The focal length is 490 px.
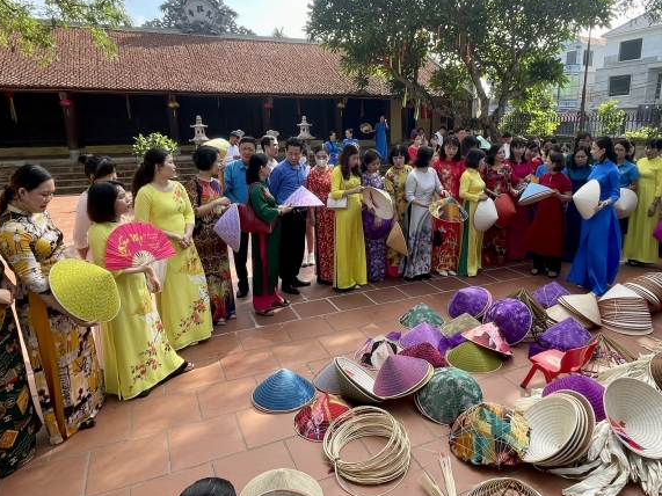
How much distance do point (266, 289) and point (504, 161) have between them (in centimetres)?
338

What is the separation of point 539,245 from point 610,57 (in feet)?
88.3

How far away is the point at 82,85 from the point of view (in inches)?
603

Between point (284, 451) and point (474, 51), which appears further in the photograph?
point (474, 51)

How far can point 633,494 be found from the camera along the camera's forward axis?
2.28 m

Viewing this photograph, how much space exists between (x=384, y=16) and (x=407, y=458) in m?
13.7

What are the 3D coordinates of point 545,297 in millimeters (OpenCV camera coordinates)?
(1893, 433, 4144)

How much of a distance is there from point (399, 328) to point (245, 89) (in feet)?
47.1

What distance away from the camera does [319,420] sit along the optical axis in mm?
2889

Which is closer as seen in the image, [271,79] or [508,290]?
[508,290]

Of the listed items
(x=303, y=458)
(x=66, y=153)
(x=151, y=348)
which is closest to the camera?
(x=303, y=458)

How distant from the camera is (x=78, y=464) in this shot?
2740 millimetres

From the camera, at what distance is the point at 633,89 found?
24723mm

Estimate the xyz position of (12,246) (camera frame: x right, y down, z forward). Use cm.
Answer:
(-157, -1, 258)

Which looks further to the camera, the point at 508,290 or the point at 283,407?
the point at 508,290

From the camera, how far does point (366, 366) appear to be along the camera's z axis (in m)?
3.48

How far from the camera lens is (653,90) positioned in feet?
78.3

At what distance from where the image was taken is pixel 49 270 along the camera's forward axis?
270cm

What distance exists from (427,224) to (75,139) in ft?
49.8

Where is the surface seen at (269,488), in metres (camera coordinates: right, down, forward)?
(-0.27, 1.10, 2.27)

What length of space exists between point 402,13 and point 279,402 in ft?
42.7

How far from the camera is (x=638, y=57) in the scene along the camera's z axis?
81.0ft

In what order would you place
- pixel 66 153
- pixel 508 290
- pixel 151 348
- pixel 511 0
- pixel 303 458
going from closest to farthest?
pixel 303 458 → pixel 151 348 → pixel 508 290 → pixel 511 0 → pixel 66 153
